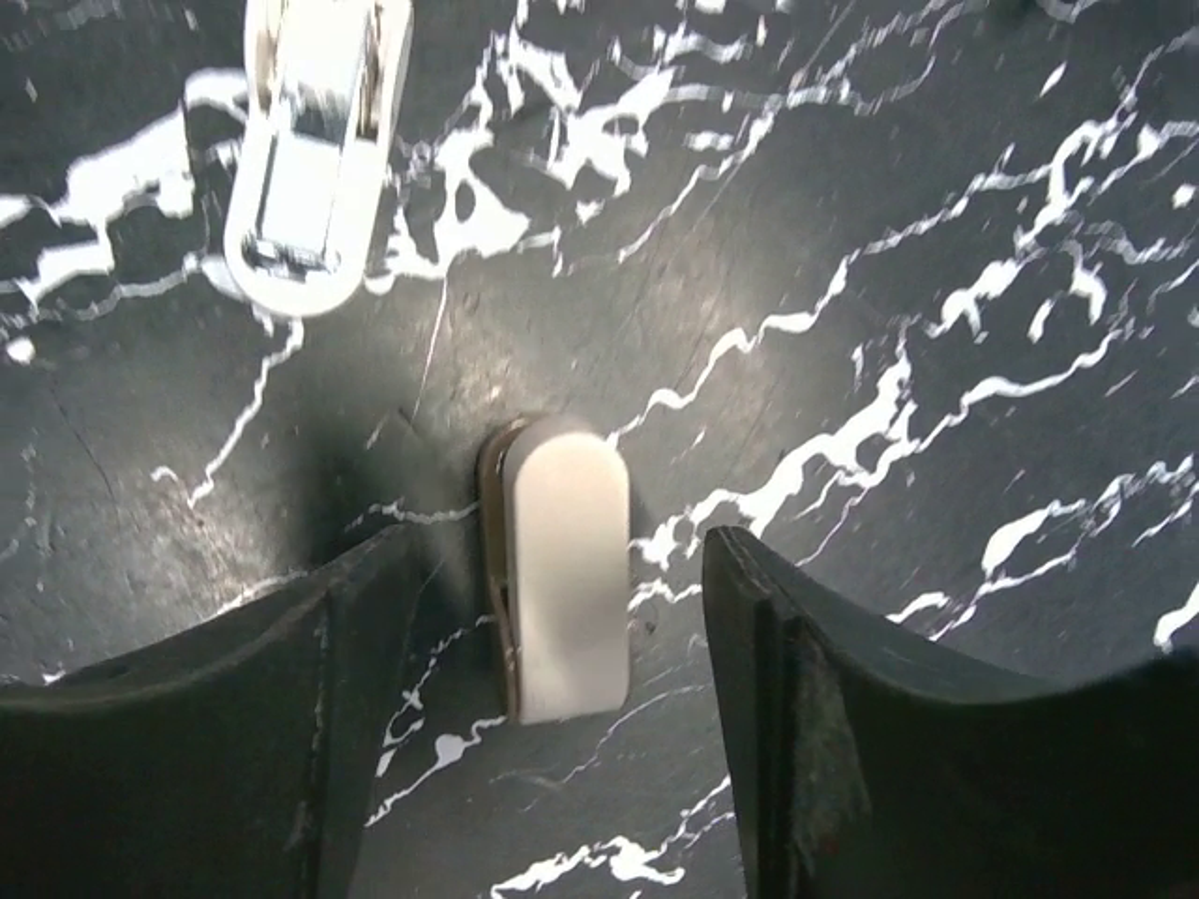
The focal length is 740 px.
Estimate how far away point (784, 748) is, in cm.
9.7
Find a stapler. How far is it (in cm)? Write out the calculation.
Pixel: (326, 60)
Endpoints: (242, 148), (387, 162)
Size in the image = √((387 - 242)² + (162 - 148)²) = 146 px
True size ≈ 2.8 cm
Distance = focal length × true size / size in the image = 740 × 2.8 / 146 = 14.2 cm
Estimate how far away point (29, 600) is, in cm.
14.7
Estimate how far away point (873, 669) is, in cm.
7.4
